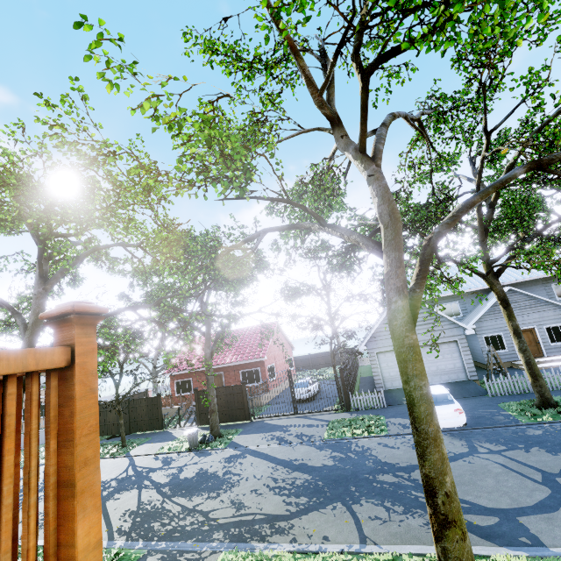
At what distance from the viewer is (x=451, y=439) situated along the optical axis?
36.8 feet

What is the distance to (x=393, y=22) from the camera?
18.1ft

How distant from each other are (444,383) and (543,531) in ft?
40.2

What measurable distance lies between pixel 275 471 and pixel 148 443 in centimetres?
1131

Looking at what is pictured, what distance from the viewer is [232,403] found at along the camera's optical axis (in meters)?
19.4

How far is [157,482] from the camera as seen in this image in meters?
12.0

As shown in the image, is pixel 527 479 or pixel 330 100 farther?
pixel 527 479

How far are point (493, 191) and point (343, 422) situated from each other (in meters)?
13.6

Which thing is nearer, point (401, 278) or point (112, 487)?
point (401, 278)

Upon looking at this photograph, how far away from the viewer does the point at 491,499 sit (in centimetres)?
734

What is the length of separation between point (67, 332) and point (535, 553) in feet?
29.4

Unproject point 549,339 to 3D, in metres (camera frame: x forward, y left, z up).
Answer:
(20.38, -19.52, -4.30)

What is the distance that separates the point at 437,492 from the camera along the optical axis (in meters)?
4.61

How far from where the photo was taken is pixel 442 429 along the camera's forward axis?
12.2 m

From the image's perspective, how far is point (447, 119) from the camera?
11188 millimetres

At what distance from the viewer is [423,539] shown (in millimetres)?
6422

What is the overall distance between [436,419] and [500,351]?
847 inches

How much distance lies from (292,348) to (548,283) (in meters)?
25.1

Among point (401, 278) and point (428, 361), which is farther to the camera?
point (428, 361)

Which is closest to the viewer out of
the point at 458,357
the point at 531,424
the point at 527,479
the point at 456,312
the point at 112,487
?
the point at 527,479

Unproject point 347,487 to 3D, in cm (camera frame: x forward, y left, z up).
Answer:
(905, -216, -669)

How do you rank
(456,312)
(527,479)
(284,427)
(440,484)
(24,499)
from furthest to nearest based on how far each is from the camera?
(456,312) → (284,427) → (527,479) → (440,484) → (24,499)

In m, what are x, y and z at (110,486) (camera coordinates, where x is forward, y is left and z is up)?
(12.42, 7.51, -9.14)
